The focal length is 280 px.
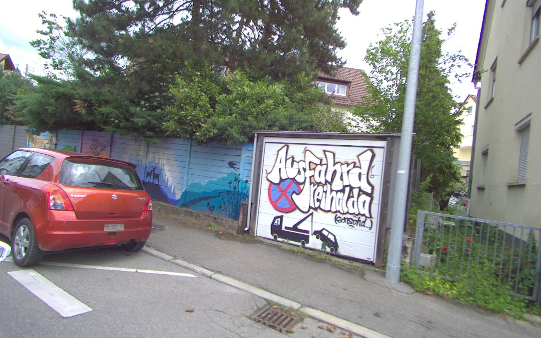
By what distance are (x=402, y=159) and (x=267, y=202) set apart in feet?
9.79

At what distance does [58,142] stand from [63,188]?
9388 mm

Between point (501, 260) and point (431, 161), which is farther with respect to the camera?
point (431, 161)

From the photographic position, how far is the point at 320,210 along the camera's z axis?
5.77 metres

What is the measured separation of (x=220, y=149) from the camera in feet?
23.1

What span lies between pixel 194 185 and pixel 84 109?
137 inches

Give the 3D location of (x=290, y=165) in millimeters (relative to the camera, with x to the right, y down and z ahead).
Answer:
(426, -230, 6165)

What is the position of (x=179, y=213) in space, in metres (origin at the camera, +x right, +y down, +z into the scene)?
(-2.46, 0.96, 7.44)

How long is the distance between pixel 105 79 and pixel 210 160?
4166 mm

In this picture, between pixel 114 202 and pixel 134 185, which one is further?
pixel 134 185

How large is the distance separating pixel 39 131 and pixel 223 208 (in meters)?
8.10

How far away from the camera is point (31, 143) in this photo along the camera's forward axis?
12.0m

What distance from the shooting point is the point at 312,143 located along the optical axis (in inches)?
233

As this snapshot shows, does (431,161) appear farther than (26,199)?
Yes

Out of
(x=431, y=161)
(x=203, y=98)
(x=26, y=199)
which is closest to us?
(x=26, y=199)

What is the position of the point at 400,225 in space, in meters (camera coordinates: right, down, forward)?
(2.14, 0.78, 4.63)

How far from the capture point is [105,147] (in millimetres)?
9368

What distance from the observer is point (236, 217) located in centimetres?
661

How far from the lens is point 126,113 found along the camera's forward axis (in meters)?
7.23

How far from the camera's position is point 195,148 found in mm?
7439

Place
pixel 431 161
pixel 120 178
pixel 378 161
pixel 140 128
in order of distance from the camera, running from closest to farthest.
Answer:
1. pixel 120 178
2. pixel 378 161
3. pixel 140 128
4. pixel 431 161

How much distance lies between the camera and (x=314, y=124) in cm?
735

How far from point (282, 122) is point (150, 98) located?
4.04 metres
